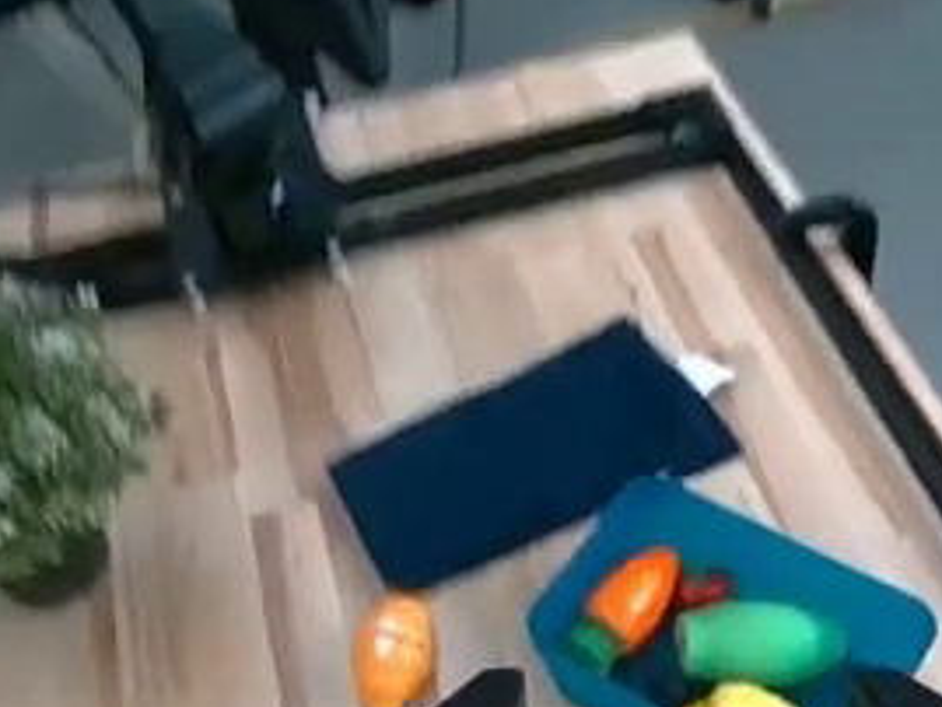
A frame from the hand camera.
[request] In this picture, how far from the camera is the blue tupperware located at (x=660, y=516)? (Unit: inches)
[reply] ~25.7 inches
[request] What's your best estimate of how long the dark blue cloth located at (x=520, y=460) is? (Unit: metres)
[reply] ~0.229 metres
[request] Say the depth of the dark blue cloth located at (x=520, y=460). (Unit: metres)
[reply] ~0.724 metres
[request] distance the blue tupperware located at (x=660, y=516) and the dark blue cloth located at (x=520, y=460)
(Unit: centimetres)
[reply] ~11.6 centimetres
